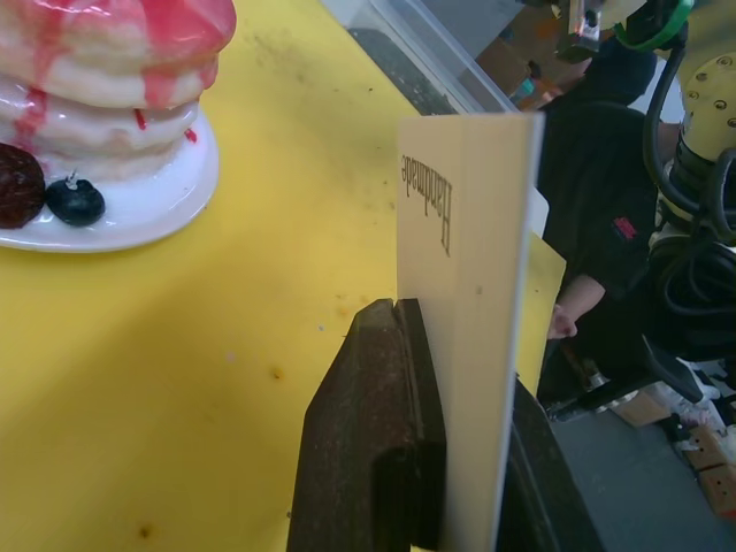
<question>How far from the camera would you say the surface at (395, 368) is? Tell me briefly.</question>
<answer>The range from the camera to the surface at (395, 368) is 6.6cm.</answer>
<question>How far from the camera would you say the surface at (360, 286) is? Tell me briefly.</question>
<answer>The range from the camera to the surface at (360, 286) is 21.1cm.</answer>
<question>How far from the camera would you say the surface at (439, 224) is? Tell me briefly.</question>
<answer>The range from the camera to the surface at (439, 224) is 6.8cm.</answer>
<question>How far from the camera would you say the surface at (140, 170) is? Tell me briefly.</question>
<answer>The range from the camera to the surface at (140, 170) is 14.4cm.</answer>
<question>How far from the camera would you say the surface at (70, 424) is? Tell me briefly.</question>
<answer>The range from the camera to the surface at (70, 424) is 10.6cm.</answer>
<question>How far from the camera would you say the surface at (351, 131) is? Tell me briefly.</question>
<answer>The range from the camera to the surface at (351, 131) is 29.5cm.</answer>
